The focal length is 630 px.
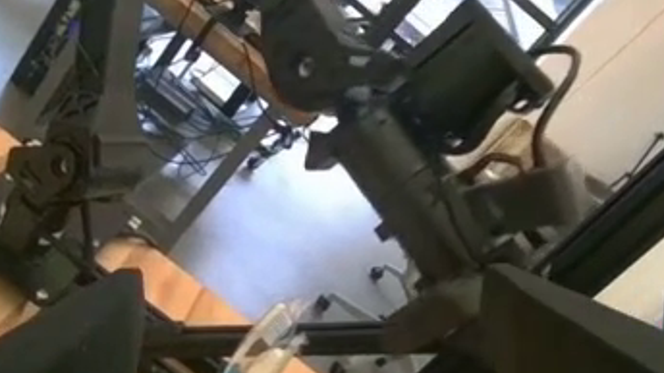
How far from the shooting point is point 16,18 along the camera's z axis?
8.972 feet

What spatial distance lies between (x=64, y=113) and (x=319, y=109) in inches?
8.68

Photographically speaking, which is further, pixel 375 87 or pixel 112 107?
pixel 112 107

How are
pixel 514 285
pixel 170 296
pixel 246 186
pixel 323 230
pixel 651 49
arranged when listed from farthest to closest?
1. pixel 651 49
2. pixel 323 230
3. pixel 246 186
4. pixel 170 296
5. pixel 514 285

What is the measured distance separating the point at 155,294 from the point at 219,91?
249.9 cm

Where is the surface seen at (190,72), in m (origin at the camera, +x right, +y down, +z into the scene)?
(-0.689, -0.551, 2.963)

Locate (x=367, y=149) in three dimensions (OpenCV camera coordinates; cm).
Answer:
(2.1, -2.3, 39.2)

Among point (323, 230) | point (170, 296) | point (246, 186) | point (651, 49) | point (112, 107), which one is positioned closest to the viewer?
point (112, 107)

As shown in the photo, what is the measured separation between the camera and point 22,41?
259.6 centimetres

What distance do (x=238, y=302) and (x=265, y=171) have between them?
1.243m

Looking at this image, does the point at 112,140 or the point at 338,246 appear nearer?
the point at 112,140

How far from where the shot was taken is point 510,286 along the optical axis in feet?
0.333

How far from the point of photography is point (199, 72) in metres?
3.014

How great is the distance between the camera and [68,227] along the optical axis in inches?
22.19

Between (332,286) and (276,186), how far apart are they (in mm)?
722

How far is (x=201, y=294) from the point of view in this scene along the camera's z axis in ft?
2.334

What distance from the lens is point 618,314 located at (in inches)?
3.51

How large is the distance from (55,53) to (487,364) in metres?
2.208

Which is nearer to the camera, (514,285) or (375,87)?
(514,285)

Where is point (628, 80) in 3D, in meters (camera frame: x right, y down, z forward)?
(1.798, -0.652, 4.014)

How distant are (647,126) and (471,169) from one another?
4088 millimetres

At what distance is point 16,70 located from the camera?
2.285 metres

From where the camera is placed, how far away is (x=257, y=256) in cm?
264.4
